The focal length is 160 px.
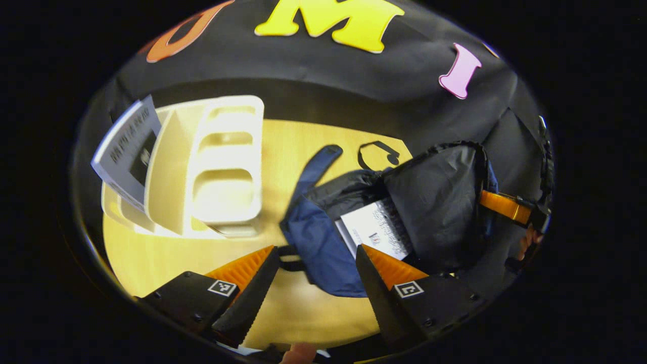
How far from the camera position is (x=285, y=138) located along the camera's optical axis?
1.383 ft

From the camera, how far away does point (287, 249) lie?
29.0cm

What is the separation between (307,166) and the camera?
39.2 cm

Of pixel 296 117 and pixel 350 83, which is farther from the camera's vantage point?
pixel 296 117

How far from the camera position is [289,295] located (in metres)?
0.256

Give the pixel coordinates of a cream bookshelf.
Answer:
(222, 167)

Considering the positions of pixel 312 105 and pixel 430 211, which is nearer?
pixel 430 211

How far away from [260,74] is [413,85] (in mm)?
429

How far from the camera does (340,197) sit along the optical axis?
0.333m

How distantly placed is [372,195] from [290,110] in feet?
1.160

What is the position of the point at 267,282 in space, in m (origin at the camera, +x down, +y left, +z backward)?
(0.090, 0.044, -0.100)

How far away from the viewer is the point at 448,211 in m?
0.207

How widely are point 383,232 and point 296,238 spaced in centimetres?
17.6

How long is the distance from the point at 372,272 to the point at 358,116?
491mm

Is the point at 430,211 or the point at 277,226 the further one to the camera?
the point at 277,226

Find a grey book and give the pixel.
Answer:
(126, 146)

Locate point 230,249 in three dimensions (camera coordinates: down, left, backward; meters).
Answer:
(0.148, 0.183, -0.254)

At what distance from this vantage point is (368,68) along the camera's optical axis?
0.972 ft

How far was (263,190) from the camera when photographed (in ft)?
1.110
